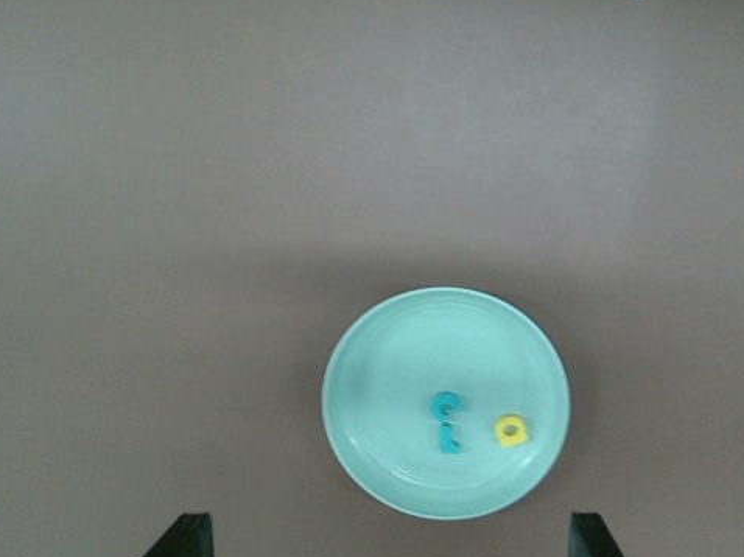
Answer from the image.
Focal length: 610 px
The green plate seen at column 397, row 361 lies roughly 34cm from the fingertips.
